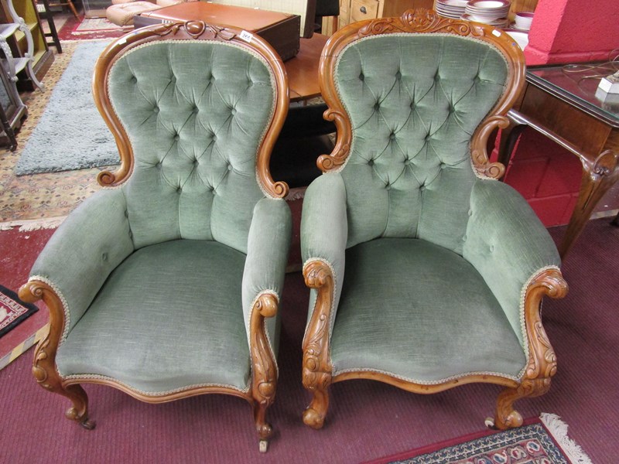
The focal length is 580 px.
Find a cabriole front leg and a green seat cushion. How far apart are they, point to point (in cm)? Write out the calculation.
Cabriole front leg: at (317, 344), depth ≈ 146.7 cm
Green seat cushion: at (419, 315), depth ≈ 152.1 cm
Offset in the image plane ≈ 27.5 cm
Depth offset = 152.1 − 146.7 = 5.4 cm
Distance = √(offset in the image plane² + depth offset²) = √(27.5² + 5.4²) = 28.0 cm
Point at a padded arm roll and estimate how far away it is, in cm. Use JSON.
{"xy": [506, 244], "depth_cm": 155.2}
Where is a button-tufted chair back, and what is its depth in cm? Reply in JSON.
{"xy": [412, 128], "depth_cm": 173.4}
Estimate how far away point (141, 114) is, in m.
1.648
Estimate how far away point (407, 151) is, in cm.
175.8
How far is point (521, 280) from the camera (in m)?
1.486
